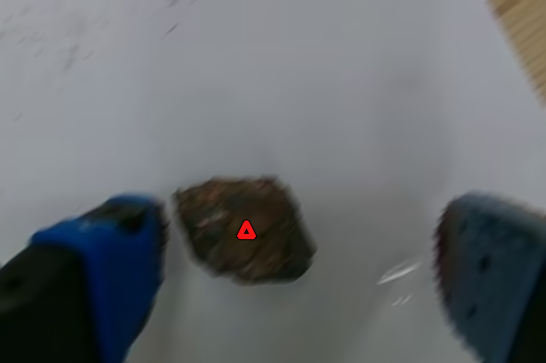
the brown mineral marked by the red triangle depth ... 4.1 inches.
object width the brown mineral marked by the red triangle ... 0.9 inches.
